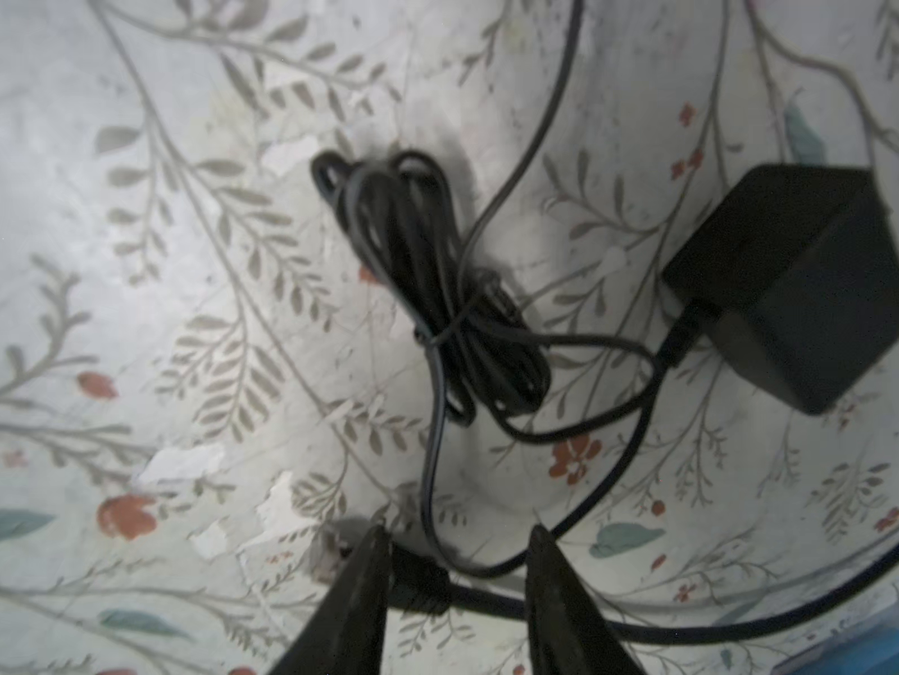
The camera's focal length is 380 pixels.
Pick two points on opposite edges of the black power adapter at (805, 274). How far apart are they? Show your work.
Actual size: about 5.3 cm
Endpoints: (727, 195), (883, 352)
Apparent size = sqrt((883 - 727)^2 + (352 - 195)^2) = 221 px
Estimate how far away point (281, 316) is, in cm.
7.9
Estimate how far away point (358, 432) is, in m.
0.094
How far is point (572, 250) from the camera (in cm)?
9.0
